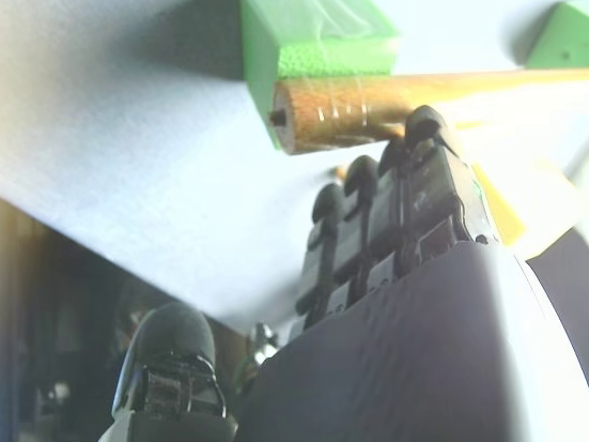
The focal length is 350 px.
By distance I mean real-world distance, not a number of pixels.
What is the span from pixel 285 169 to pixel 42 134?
0.511 ft

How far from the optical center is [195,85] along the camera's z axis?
0.722ft

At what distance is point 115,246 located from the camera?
0.958ft

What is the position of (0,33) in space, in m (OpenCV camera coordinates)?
(-0.128, -0.082, 0.172)

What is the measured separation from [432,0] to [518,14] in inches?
3.36

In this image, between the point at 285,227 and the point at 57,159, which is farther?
the point at 285,227

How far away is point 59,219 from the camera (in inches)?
10.00

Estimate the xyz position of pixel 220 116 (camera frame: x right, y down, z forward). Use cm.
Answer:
(-4.7, -6.7, 24.0)

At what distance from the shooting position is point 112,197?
0.258 m

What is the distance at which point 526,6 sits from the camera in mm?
256

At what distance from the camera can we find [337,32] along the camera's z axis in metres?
0.164

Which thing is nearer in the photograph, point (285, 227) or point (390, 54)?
point (390, 54)

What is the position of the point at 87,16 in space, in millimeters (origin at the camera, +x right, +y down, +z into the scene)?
(-95, -93, 179)

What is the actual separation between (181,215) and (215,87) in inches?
4.34

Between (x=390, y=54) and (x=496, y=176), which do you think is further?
(x=496, y=176)

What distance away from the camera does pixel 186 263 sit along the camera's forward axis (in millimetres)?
343

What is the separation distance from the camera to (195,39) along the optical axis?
0.202m

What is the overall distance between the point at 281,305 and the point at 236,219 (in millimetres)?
213

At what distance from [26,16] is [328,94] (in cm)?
13.8

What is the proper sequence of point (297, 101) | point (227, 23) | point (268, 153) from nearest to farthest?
1. point (297, 101)
2. point (227, 23)
3. point (268, 153)

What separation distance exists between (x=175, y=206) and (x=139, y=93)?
0.092 meters

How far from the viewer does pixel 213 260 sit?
1.166 feet

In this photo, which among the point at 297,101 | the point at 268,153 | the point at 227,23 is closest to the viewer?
the point at 297,101
